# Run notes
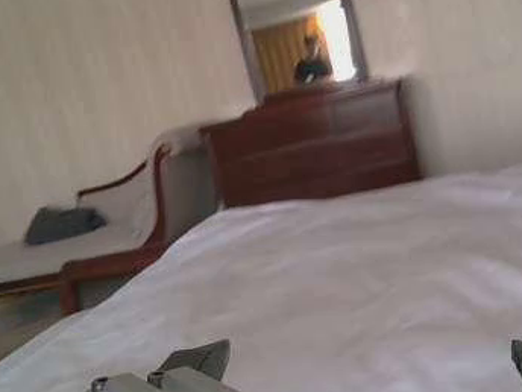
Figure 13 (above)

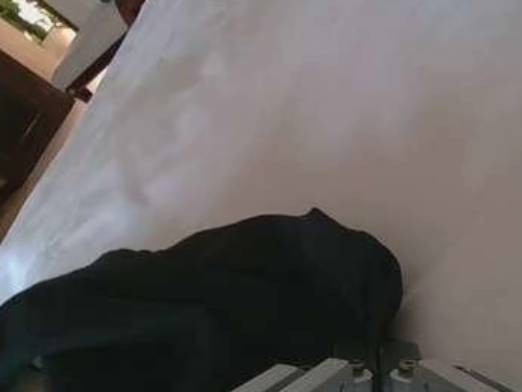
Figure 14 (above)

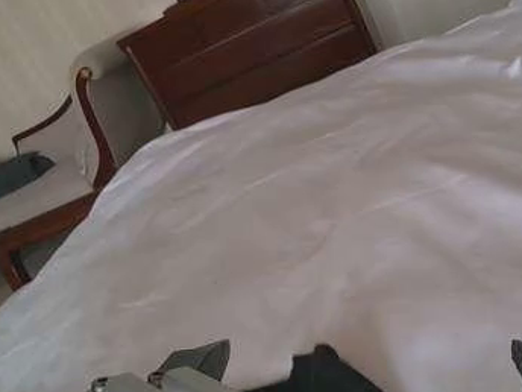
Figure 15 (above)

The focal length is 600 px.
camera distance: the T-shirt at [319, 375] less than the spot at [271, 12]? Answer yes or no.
Yes
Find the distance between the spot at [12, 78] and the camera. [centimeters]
375 cm
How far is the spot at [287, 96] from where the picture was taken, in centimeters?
144 cm
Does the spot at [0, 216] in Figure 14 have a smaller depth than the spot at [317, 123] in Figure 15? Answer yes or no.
No
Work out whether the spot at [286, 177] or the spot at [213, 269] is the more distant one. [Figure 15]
The spot at [286, 177]
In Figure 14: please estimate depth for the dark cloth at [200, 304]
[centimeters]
23 cm
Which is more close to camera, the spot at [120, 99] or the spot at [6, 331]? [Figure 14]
The spot at [6, 331]
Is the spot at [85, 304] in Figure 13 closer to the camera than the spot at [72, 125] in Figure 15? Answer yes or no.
Yes
